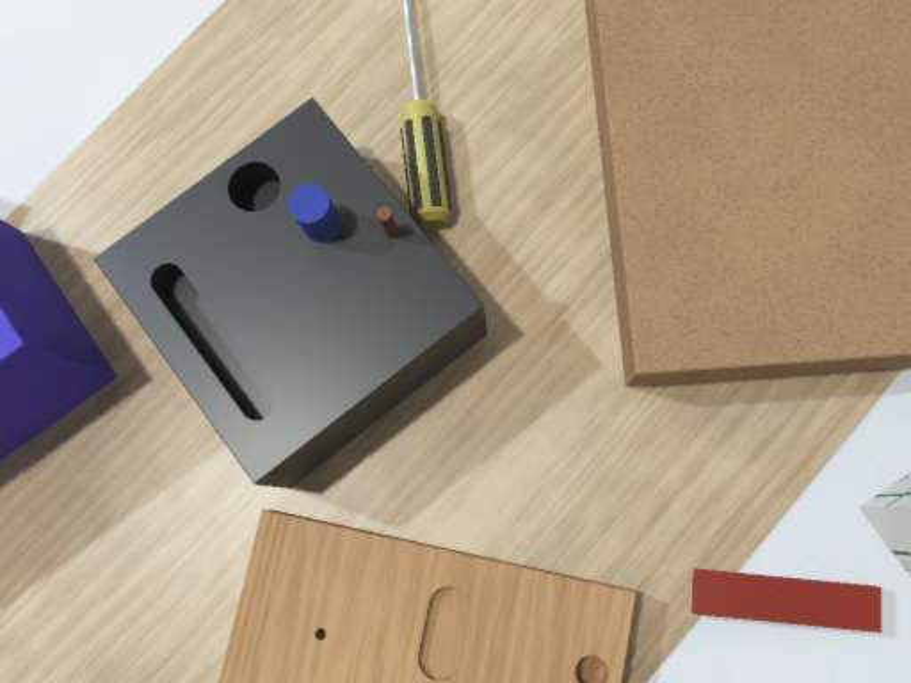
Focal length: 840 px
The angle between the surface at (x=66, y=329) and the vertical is 0 deg.
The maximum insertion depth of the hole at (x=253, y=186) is 1.9cm.
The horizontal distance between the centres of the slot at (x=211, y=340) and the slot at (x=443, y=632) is 13.9cm.
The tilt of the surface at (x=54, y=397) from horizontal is 90 deg.
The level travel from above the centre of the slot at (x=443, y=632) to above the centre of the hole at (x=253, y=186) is 18.6cm.
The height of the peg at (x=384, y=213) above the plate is 2.0cm.
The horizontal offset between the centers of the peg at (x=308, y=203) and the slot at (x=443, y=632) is 16.1cm.
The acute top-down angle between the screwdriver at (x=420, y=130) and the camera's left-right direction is 83 deg.
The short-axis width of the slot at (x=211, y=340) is 1.3cm.
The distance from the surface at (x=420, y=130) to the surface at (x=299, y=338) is 11.4cm.
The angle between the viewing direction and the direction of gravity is 12 deg.
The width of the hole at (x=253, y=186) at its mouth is 2.1cm.
